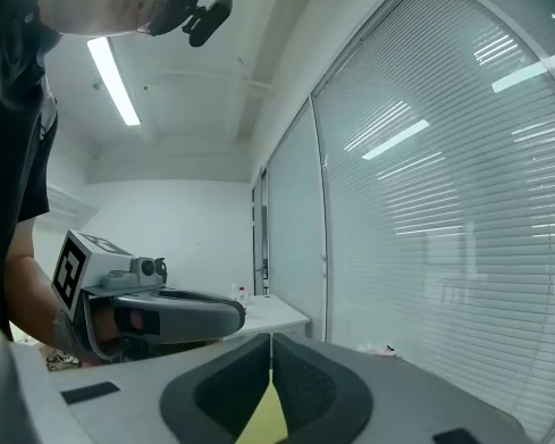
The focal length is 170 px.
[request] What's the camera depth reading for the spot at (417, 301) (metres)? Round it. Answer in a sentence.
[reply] Its depth is about 0.5 m.
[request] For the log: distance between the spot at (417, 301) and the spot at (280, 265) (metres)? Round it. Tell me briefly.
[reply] About 1.3 m apart.
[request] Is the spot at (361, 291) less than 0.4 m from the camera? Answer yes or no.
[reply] no
